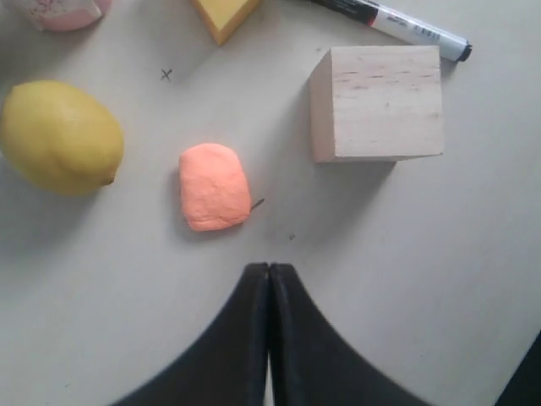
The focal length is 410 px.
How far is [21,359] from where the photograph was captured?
262mm

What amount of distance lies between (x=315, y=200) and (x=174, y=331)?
12.6cm

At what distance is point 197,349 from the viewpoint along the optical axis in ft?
0.242

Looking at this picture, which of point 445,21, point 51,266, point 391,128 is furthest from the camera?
point 445,21

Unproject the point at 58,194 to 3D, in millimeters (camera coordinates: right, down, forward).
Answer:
(-133, 7, 266)

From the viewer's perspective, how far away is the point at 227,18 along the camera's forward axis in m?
0.245

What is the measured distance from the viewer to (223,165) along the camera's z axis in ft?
0.865

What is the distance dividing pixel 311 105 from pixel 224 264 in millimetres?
120

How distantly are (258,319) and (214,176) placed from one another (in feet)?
0.594

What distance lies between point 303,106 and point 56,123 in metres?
0.149

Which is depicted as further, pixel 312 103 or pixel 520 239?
pixel 520 239

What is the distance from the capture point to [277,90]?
28.0 centimetres

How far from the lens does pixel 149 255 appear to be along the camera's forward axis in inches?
10.64

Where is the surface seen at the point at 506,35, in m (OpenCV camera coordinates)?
(0.167, -0.104, 0.295)

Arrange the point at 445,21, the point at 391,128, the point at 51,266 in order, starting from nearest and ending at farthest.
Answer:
1. the point at 391,128
2. the point at 51,266
3. the point at 445,21

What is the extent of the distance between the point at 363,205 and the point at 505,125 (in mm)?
115

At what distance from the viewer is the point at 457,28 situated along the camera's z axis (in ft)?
0.957

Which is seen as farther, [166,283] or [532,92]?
[532,92]

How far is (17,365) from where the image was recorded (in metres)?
0.262

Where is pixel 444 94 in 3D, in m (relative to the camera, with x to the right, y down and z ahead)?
(0.121, -0.062, 0.290)

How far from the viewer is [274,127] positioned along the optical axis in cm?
27.9

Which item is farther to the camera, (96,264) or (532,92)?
(532,92)

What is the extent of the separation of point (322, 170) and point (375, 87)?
7.3 centimetres
